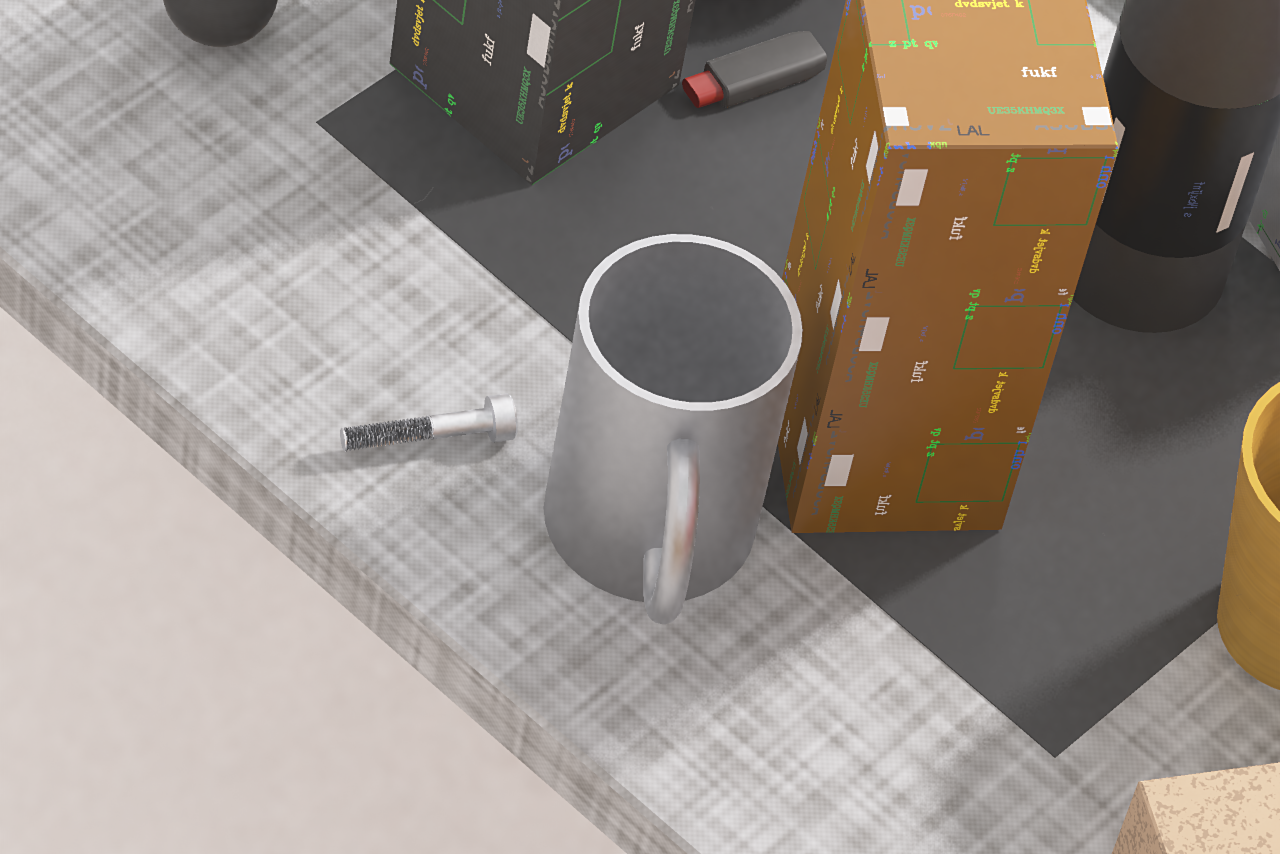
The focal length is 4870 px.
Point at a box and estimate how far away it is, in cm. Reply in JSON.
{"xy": [938, 257], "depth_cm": 146.1}
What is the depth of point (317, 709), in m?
2.600
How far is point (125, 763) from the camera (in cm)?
256.4
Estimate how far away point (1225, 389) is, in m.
1.627
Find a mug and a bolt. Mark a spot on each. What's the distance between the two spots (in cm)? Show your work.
Mug: at (655, 459), depth ≈ 148.6 cm
Bolt: at (439, 426), depth ≈ 156.4 cm
Offset in the image plane ≈ 7.0 cm
Depth offset = 156.4 - 148.6 = 7.8 cm
Straight-line distance = √(offset in the image plane² + depth offset²) = √(7.0² + 7.8²) = 10.5 cm
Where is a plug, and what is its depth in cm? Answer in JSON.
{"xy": [757, 70], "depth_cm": 167.4}
